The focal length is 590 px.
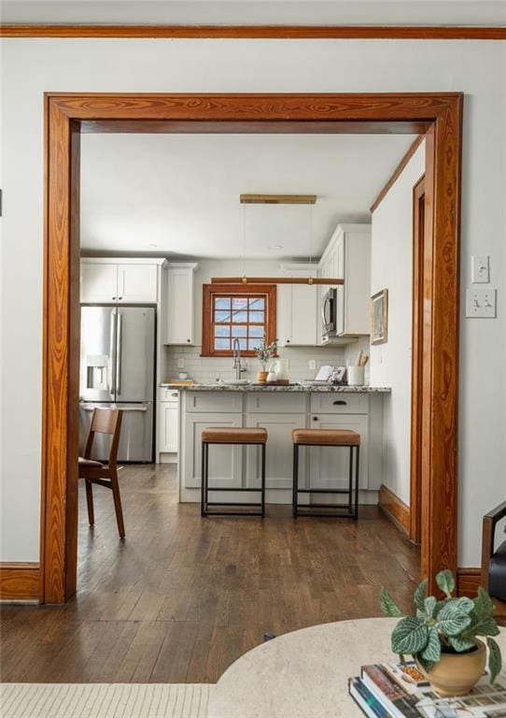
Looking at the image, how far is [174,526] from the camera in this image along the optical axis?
4105 mm

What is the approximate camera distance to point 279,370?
570 cm

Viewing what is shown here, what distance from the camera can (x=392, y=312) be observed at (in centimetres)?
459

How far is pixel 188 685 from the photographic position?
195 cm

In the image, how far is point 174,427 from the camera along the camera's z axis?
7336mm

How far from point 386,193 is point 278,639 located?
4195 mm

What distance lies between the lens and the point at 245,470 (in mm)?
4711

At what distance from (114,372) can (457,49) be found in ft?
17.8

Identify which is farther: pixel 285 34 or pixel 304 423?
pixel 304 423

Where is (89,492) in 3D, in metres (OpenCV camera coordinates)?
(-1.13, 0.92, 4.10)

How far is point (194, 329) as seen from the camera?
8.05 m

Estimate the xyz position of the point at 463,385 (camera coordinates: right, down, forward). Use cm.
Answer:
(95, 12, 267)

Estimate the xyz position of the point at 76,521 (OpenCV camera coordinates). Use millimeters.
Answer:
(-849, 777, 2840)

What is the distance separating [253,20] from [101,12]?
67 cm

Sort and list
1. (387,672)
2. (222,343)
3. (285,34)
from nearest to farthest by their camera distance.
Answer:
(387,672) < (285,34) < (222,343)

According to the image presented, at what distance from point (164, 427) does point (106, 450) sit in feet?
2.43

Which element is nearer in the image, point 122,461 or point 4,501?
point 4,501

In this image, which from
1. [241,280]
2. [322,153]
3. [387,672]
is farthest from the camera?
[241,280]

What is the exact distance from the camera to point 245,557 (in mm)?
3389

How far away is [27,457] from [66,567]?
0.53 m

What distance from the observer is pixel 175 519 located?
14.2 ft

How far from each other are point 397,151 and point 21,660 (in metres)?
3.76

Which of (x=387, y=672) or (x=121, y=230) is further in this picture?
(x=121, y=230)
